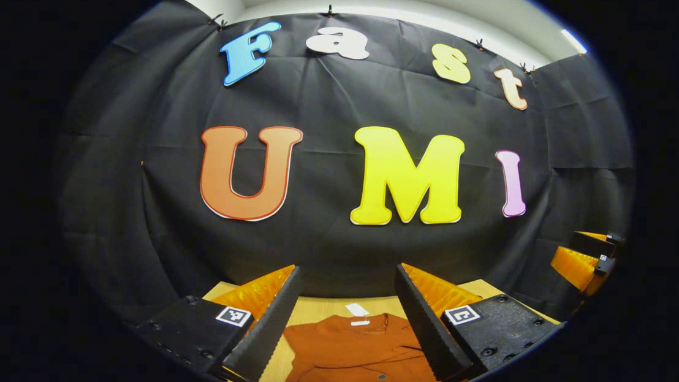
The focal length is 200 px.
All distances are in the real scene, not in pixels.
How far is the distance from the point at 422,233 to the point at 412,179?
0.628 ft

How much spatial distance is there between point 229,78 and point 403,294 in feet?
2.626

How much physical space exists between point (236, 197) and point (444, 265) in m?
0.707

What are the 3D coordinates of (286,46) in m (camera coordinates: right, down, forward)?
(-0.213, -0.612, 0.527)

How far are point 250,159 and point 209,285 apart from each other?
1.894 feet

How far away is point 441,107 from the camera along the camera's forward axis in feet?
1.845

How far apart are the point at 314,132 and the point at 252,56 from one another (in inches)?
18.05

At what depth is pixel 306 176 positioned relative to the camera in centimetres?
52.9

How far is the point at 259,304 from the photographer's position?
7.9 cm

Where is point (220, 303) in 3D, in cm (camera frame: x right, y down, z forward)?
(-6.2, 6.5, 7.0)

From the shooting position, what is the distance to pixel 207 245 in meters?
0.517

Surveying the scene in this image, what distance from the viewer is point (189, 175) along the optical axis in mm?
498

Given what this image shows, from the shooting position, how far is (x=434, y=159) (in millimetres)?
534

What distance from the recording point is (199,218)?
0.501 metres

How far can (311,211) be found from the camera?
52.6 cm

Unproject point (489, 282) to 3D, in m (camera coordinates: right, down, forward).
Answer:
(0.659, 0.477, 0.590)

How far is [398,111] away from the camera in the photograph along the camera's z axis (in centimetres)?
54.4

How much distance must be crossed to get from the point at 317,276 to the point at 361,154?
0.434 metres
